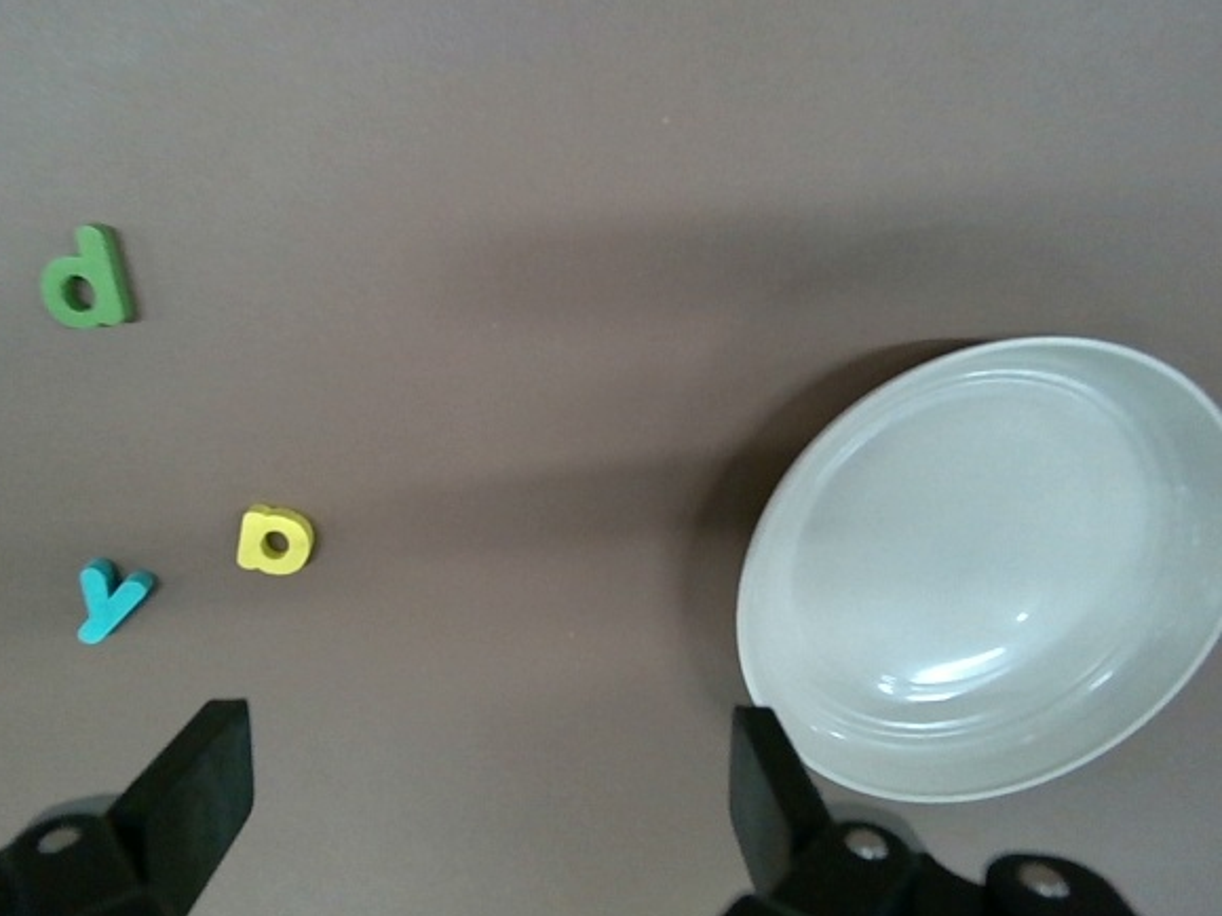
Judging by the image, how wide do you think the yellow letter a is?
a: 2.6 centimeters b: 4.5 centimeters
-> a
